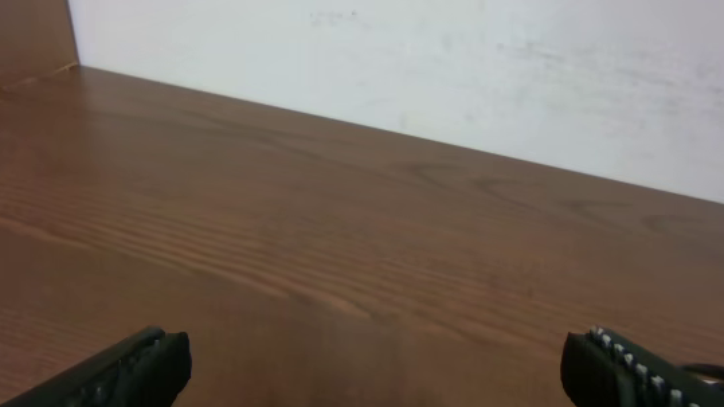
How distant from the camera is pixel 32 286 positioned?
30.5 centimetres

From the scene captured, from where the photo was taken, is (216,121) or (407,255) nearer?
(407,255)

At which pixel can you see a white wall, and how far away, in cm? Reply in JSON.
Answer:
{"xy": [482, 51], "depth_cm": 54.1}

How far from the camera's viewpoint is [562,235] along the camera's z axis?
0.451 m

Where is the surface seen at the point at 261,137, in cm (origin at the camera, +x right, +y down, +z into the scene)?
(-12.4, -8.1, 54.4)

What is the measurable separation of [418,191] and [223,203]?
0.678ft

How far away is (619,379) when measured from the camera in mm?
81

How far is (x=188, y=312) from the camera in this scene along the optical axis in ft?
0.999

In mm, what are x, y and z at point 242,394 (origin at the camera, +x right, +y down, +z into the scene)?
(-70, 112, 260)

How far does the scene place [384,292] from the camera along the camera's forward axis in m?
0.346

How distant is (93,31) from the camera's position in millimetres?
636

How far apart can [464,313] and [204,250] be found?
0.213m

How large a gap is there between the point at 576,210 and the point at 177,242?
1.405 feet

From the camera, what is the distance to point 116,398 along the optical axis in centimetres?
8.1

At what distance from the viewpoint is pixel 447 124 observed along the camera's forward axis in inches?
23.50

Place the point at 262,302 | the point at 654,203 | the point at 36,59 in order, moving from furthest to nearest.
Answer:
the point at 36,59 > the point at 654,203 > the point at 262,302

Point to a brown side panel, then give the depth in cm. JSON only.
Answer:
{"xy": [6, 18], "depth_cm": 54.5}

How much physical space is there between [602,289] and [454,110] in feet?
0.986
